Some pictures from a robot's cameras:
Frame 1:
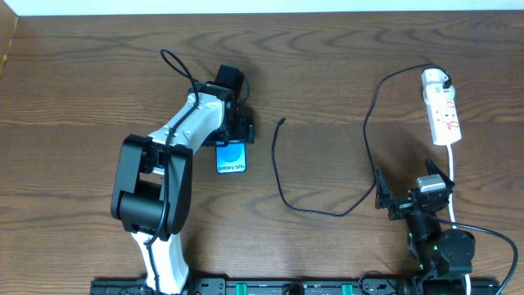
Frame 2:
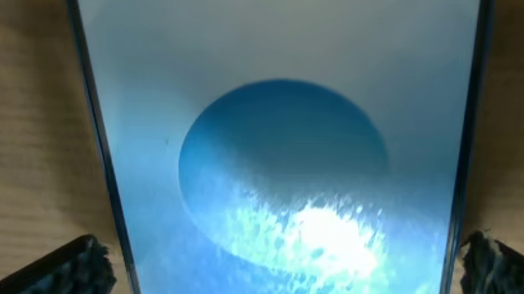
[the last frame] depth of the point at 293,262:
0.095 m.
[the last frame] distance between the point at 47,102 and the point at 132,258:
0.040 m.
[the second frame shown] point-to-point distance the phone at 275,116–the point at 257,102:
0.005 m.
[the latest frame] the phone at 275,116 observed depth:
0.081 m.
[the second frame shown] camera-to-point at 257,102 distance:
0.081 m.
